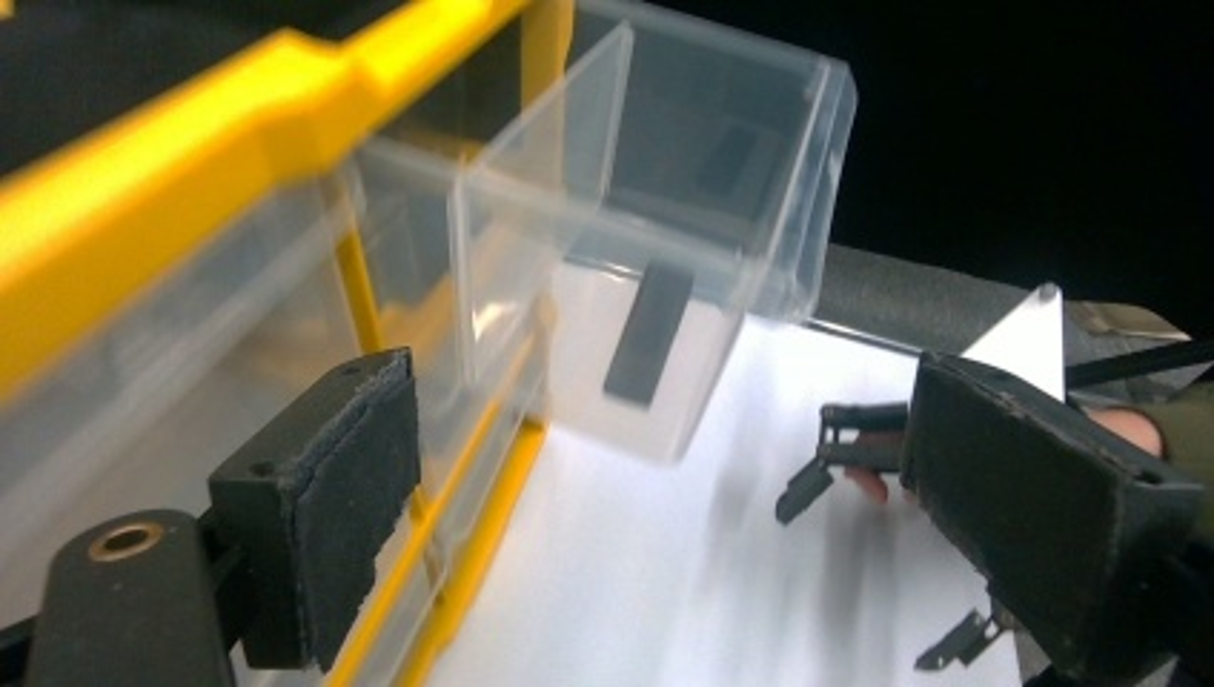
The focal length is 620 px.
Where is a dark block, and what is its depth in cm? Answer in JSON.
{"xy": [648, 333], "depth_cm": 15.7}
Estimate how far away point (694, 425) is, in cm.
17.5
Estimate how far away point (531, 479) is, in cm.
41.7
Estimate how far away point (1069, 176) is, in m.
1.213
